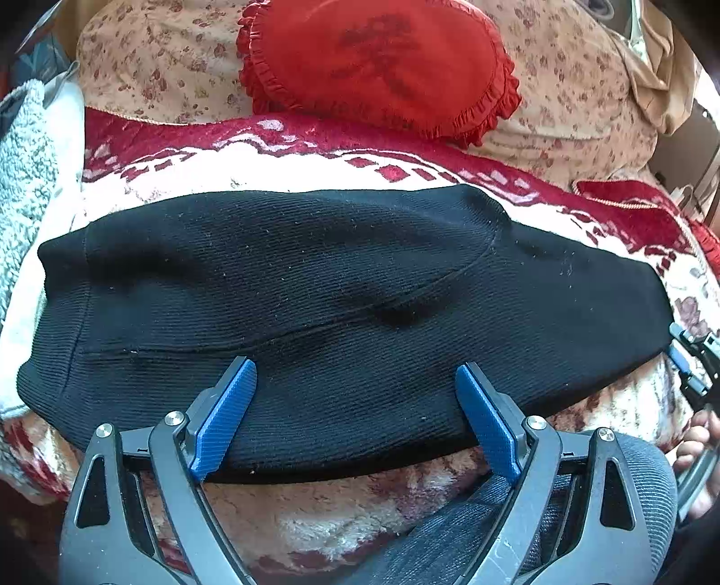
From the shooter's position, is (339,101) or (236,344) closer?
(236,344)

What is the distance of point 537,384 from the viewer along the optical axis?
9.9 cm

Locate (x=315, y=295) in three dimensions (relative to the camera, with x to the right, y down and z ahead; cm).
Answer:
(-1.7, 0.0, 11.7)

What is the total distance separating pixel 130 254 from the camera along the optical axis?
0.342 ft

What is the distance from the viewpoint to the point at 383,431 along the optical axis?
0.089 meters

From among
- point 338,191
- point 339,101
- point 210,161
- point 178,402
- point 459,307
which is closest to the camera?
point 178,402

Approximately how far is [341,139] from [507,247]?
199 mm

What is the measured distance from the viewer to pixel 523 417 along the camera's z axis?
68mm

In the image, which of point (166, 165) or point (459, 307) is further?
point (166, 165)

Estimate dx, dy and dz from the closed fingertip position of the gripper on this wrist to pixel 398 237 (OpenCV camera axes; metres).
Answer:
(0.021, -0.063, 0.003)

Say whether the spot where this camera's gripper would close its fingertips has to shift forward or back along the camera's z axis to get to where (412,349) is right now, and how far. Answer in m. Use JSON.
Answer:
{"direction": "back", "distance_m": 0.021}

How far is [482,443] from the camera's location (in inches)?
2.97

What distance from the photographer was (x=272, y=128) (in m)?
0.232

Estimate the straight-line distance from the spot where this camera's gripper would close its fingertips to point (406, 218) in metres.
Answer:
0.079

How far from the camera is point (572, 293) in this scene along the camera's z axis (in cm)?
13.7

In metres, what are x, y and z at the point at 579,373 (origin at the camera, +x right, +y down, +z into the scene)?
(0.113, 0.040, 0.103)

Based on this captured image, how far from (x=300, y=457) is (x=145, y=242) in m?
0.122

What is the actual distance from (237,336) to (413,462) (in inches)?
3.43

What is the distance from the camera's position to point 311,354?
4.24 inches

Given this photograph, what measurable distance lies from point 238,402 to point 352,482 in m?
0.063

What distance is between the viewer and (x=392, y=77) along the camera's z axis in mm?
269

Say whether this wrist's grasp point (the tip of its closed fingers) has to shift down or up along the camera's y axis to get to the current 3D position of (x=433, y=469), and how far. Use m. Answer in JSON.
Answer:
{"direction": "down", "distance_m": 0.046}

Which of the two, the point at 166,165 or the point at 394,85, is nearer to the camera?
the point at 166,165

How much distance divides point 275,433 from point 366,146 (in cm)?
26.0

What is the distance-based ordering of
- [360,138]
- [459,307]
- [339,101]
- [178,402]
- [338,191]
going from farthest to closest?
[339,101] > [360,138] > [338,191] > [459,307] > [178,402]

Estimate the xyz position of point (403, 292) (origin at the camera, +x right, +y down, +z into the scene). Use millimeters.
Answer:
(20, -1, 118)

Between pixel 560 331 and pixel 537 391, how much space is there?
4.3 centimetres
